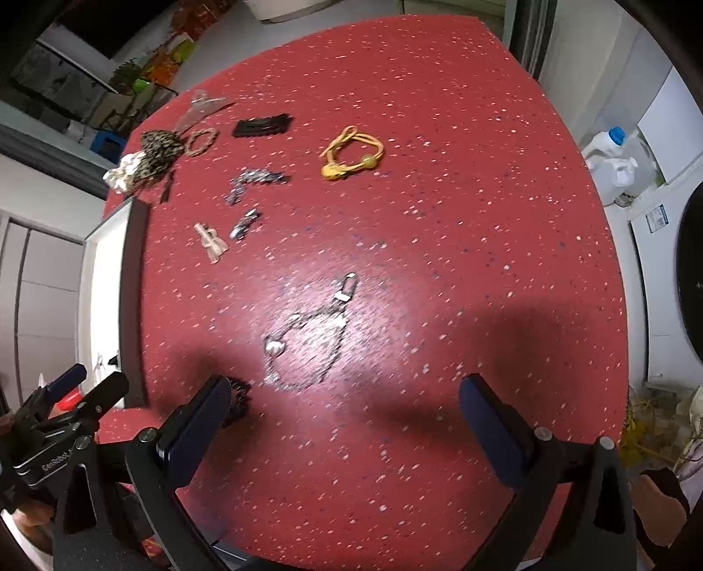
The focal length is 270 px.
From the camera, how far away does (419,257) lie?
0.665 ft

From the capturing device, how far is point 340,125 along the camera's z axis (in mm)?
240

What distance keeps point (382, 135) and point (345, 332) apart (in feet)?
0.621

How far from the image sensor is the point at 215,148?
0.935ft

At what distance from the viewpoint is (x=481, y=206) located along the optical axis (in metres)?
0.194

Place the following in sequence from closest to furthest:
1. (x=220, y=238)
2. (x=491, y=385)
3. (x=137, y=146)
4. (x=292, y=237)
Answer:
1. (x=491, y=385)
2. (x=292, y=237)
3. (x=220, y=238)
4. (x=137, y=146)

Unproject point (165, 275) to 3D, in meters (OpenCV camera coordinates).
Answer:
(-0.216, -0.029, 0.274)

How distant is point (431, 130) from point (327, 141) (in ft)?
0.345

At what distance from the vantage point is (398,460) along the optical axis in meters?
0.184

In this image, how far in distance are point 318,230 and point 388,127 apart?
12.8cm

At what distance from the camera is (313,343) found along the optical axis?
215mm

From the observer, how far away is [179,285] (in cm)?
26.4

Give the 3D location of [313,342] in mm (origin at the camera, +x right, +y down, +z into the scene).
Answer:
(-25, 34, 215)

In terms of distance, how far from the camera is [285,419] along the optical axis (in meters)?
0.212

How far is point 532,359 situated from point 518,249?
88 mm

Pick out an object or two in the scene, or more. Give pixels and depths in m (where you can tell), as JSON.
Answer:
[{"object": "white washing machine", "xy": [659, 286]}, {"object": "red speckled table", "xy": [439, 153], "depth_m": 0.208}]

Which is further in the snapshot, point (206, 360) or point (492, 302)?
point (206, 360)

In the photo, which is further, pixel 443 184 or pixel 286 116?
pixel 286 116
